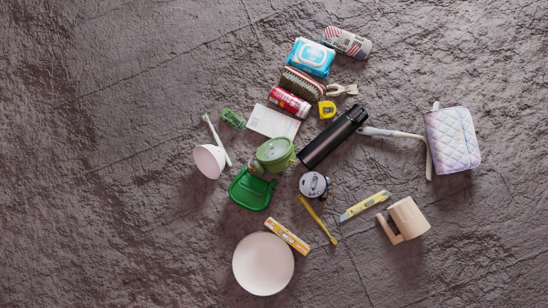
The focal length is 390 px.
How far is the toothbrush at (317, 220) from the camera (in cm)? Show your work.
Edges: (298, 193), (336, 245)
True size parallel to the image plane ≈ 19.5 cm
Size in the image = √((336 - 298)² + (245 - 193)²) = 64 px
Depth = focal length × true size / size in the image = 390 × 19.5 / 64 = 118.8 cm
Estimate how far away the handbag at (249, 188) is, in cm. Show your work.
Edges: (232, 181), (270, 200)
True size parallel to the image plane ≈ 13.2 cm
Size in the image = √((270 - 232)² + (200 - 181)²) = 42 px
Depth = focal length × true size / size in the image = 390 × 13.2 / 42 = 122.6 cm
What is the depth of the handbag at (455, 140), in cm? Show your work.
Edges: (445, 108), (460, 171)
True size parallel to the image plane ≈ 19.2 cm
Size in the image = √((460 - 445)² + (171 - 108)²) = 65 px
Depth = focal length × true size / size in the image = 390 × 19.2 / 65 = 115.2 cm
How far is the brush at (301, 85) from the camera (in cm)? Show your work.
Edges: (281, 73), (322, 95)
True size parallel to the image plane ≈ 14.5 cm
Size in the image = √((322 - 281)² + (95 - 73)²) = 47 px
Depth = focal length × true size / size in the image = 390 × 14.5 / 47 = 120.3 cm
